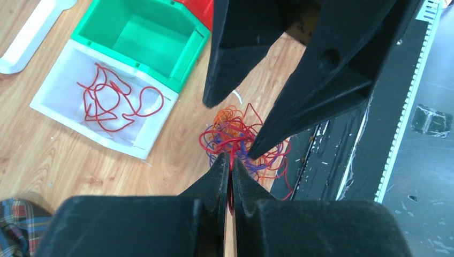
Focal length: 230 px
Along the approach direction, how far is the plaid cloth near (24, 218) past the fingertips in mm? Just the number.
Answer: 42
How far left/right must the TCP travel to sit in line with the plaid cloth in mm? Just the number. Positive means right.
Answer: -335
